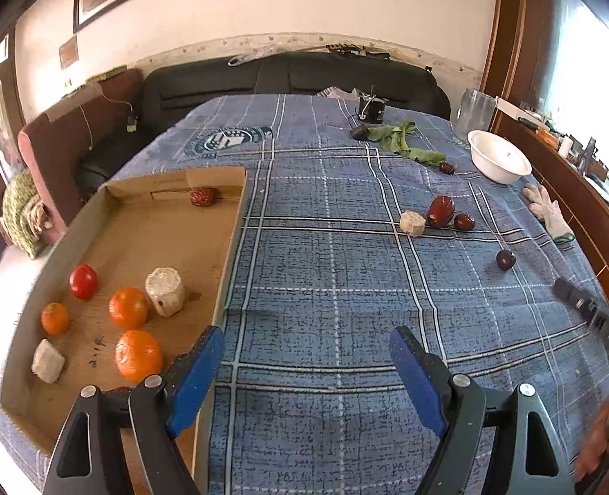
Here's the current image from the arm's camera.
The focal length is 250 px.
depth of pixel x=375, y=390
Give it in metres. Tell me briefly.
Estimated at 0.144 m.

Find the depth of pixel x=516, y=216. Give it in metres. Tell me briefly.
0.296 m or so.

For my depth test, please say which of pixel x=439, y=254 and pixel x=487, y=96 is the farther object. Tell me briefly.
Pixel x=487, y=96, I'd say.

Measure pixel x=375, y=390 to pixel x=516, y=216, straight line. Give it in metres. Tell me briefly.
0.361 m

